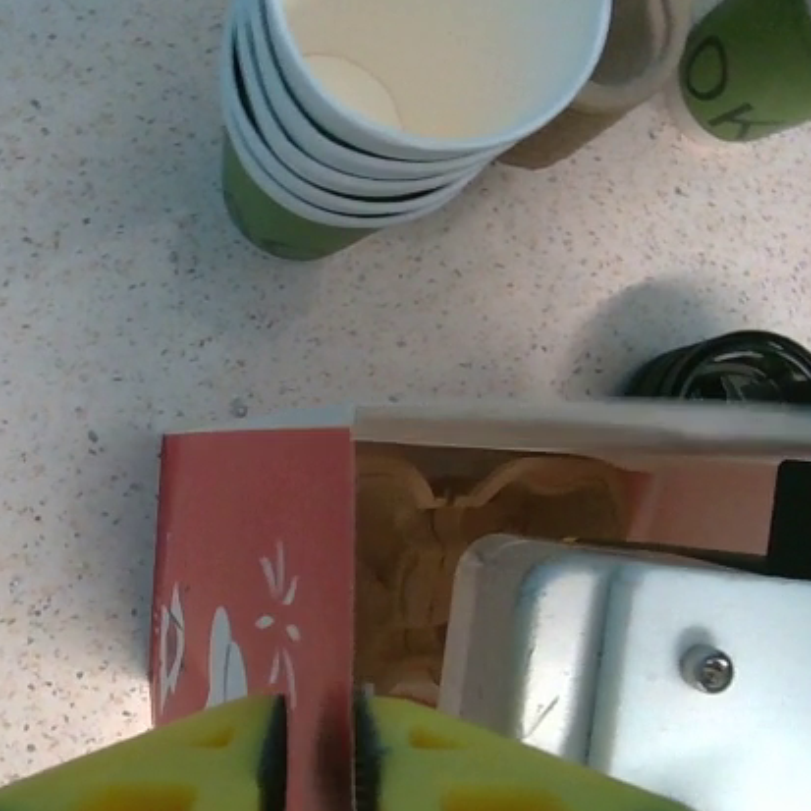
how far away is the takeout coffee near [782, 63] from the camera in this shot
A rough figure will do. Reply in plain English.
The takeout coffee near [782, 63] sits about 317 mm away.
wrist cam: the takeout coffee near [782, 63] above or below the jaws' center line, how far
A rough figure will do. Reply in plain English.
Looks like 75 mm up.
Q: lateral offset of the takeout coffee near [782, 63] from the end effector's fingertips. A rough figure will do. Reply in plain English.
191 mm to the right to line up with the takeout coffee near [782, 63].
